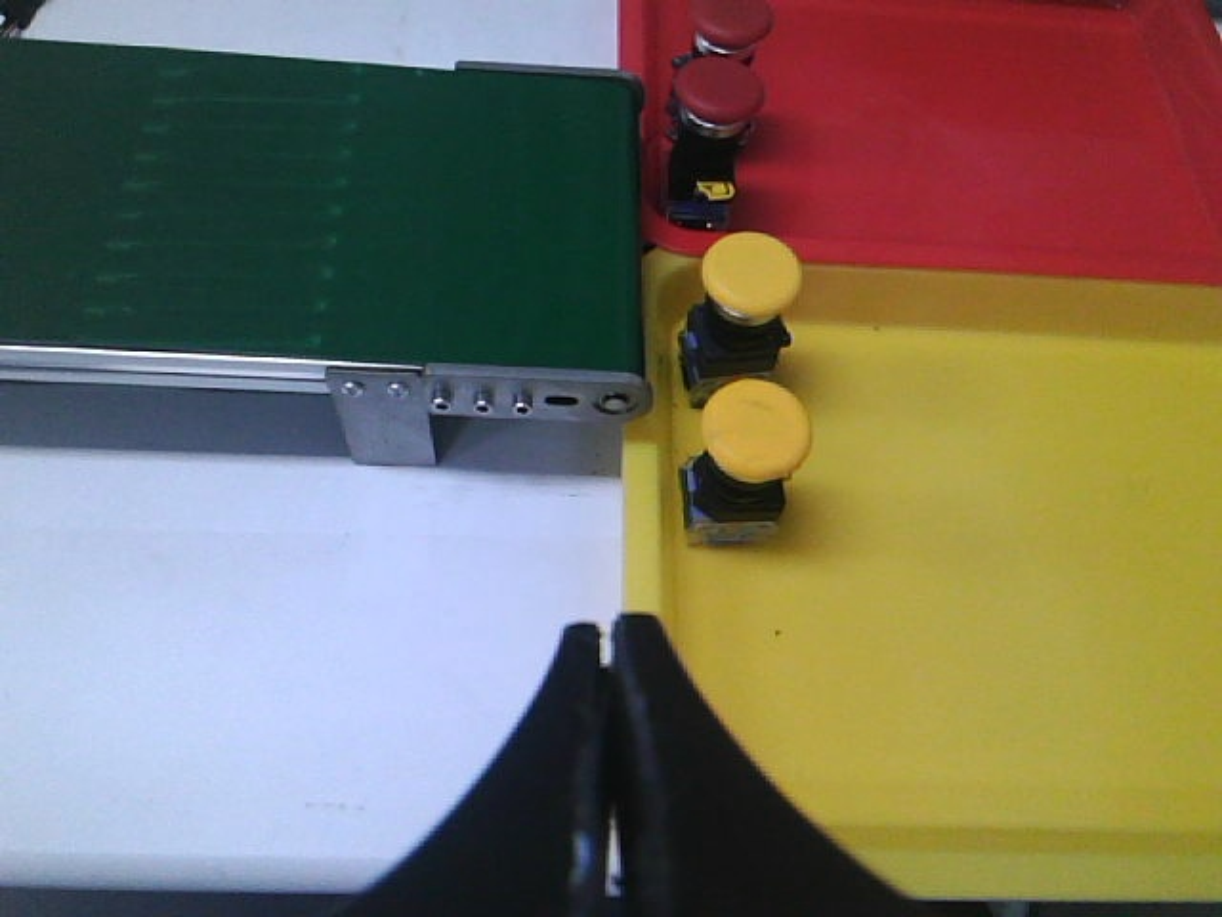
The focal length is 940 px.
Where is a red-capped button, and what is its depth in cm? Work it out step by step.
Pixel: (718, 90)
Endpoints: (674, 91), (762, 91)
Span in the image = 762 − 674 = 88 px
Physical span ≈ 3.7 cm
Depth = focal length × physical span ÷ span in the image = 940 × 3.7 ÷ 88 = 39.5 cm
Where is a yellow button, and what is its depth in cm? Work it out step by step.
Pixel: (753, 425)
Endpoints: (703, 430), (810, 430)
Span in the image = 810 − 703 = 107 px
Physical span ≈ 3.6 cm
Depth = focal length × physical span ÷ span in the image = 940 × 3.6 ÷ 107 = 31.6 cm
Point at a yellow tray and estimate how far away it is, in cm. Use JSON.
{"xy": [965, 658], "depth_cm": 35.7}
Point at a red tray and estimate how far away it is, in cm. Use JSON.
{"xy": [978, 134], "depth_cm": 49.9}
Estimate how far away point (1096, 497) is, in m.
0.395
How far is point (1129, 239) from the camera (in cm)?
46.8
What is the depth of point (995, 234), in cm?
46.4
